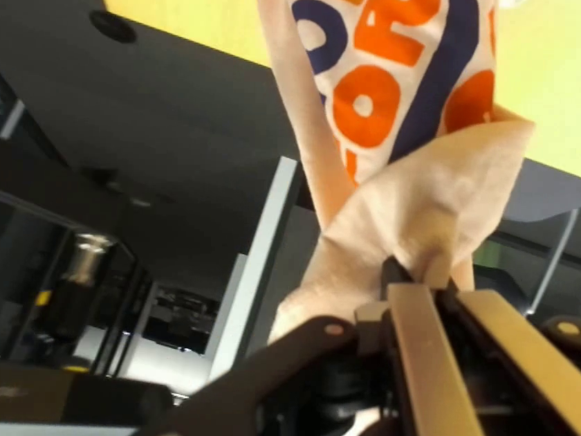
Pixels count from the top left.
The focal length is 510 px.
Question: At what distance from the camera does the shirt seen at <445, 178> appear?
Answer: 15.0 centimeters.

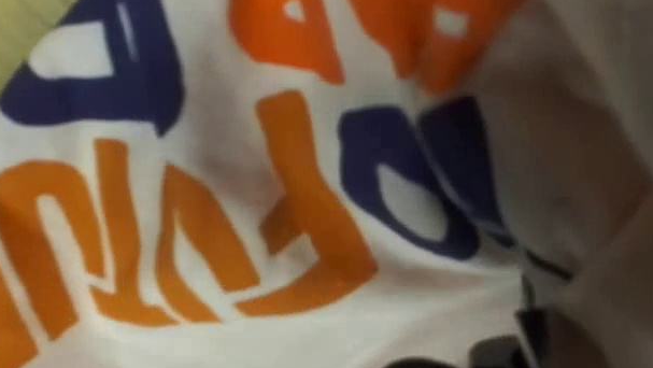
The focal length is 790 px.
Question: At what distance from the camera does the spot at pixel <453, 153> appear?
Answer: 14.6 centimeters.

